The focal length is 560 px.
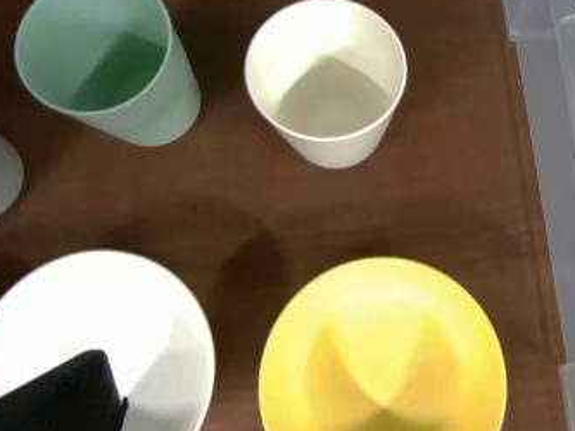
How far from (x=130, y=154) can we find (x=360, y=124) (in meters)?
0.143

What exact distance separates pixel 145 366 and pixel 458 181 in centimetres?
20.7

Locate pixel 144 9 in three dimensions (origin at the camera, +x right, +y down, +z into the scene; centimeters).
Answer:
(-7.5, -11.1, 31.1)

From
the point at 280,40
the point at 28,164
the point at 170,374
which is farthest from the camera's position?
the point at 28,164

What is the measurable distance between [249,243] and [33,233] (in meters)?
0.128

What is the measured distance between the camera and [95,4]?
315 mm

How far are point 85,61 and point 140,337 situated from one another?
160mm

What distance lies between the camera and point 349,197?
339 mm

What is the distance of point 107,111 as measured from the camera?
0.279 meters

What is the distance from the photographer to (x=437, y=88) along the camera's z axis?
344 mm

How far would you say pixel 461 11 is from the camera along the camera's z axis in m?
0.352

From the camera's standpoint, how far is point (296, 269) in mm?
336

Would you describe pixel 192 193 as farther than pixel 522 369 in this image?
Yes

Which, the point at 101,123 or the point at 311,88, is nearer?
the point at 101,123

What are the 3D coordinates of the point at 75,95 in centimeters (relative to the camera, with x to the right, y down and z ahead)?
(-11.7, -6.8, 33.8)

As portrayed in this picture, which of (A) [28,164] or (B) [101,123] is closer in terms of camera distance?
(B) [101,123]

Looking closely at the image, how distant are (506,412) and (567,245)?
100mm

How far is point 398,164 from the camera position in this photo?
1.110 ft

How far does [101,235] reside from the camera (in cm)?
35.8

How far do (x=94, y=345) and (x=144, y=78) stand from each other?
16.1cm

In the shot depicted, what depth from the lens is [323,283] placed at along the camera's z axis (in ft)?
0.945

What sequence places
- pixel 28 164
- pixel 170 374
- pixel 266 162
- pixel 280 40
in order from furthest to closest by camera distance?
pixel 28 164
pixel 266 162
pixel 170 374
pixel 280 40

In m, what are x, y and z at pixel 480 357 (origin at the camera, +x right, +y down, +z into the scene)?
(0.100, 0.074, 0.281)
